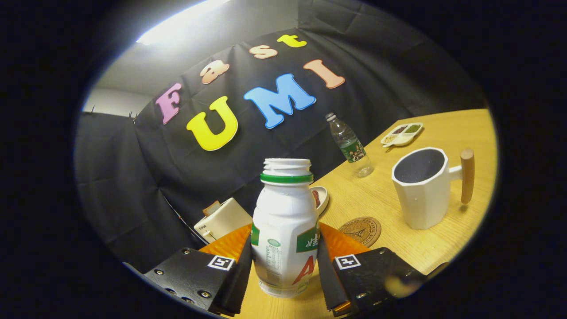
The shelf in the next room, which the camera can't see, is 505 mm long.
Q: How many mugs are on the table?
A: There is one mug.
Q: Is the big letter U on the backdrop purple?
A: No, the big letter U is yellow.
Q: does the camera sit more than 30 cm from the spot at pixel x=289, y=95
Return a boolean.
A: true
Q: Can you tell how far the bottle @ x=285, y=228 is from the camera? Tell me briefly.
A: 9.0 cm, roughly.
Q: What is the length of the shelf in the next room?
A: The shelf in the next room is 505 mm long.
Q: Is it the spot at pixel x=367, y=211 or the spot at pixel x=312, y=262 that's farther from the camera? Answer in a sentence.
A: The spot at pixel x=367, y=211 is farther.
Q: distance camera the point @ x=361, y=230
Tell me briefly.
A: 20.0 cm from the camera.
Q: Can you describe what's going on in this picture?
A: A gripper with orange and black fingers is holding a white bottle with a green ring over a light wooden table. A mug, a clear bottle and a few other small things sit on the table. Behind it, colourful letters spelling "Fast UMI" are stuck on a black cloth.
